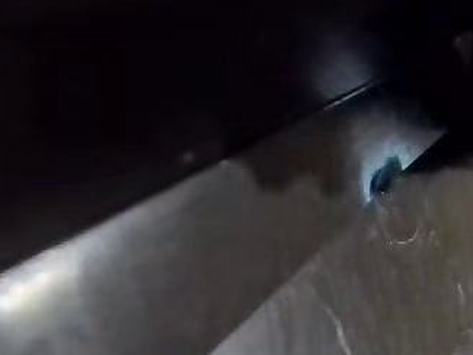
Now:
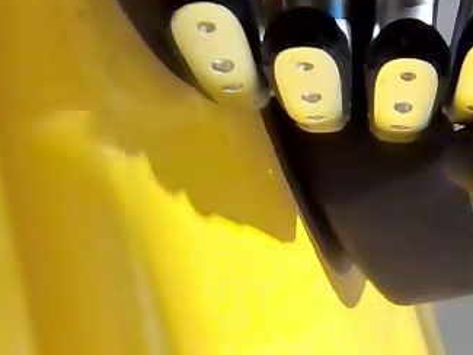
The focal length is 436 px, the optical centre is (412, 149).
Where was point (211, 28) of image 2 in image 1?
moved
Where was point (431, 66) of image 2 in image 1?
moved
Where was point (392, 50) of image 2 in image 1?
moved
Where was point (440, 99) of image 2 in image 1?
moved
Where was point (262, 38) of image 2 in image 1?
moved
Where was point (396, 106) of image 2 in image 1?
moved
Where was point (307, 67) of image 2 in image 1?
moved
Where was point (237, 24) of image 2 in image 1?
moved
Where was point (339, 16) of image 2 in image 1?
moved
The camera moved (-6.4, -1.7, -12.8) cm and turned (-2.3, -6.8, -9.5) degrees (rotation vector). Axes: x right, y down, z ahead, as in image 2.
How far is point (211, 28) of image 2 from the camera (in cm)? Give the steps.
Same point in image 1: it moved, so can't triangulate
Depth ≈ 8.6 cm
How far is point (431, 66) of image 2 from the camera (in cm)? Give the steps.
Same point in image 1: it moved, so can't triangulate
Depth ≈ 9.3 cm
